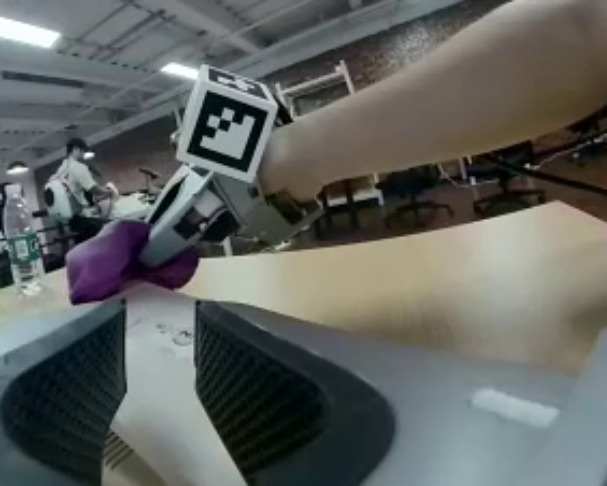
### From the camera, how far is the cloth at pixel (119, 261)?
0.26 m.

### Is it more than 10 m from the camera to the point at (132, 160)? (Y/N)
N.

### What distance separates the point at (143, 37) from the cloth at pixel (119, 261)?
4.11 m.

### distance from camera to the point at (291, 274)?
0.51 m.

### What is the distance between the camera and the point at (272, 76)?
4.78 m.

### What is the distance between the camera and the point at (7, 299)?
0.45 m.

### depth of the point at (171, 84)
4.43 m.

